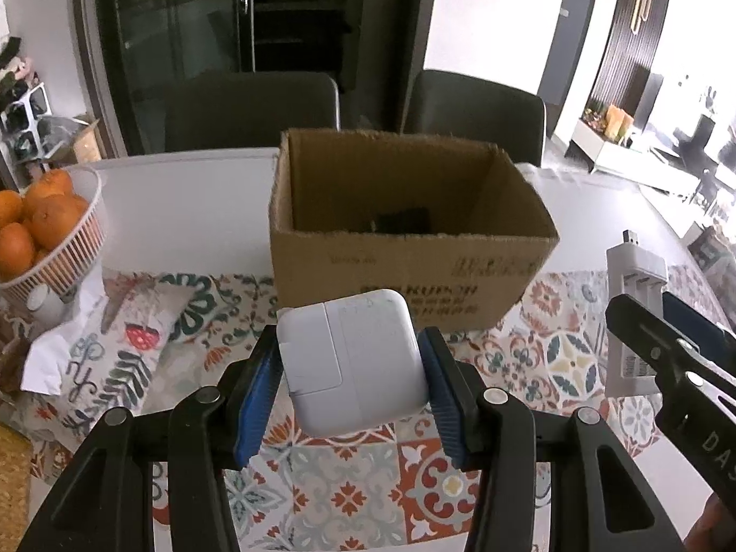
The white power adapter at (353,366) less wide than 0.8 inches? (Y/N)
N
Identify whichever of the cardboard box at (460,277) and the white power adapter at (353,366) lies farther from the camera.
That would be the cardboard box.
What distance separates the floral cloth at (385,484) from the camera?
I'd say 9.0 inches.
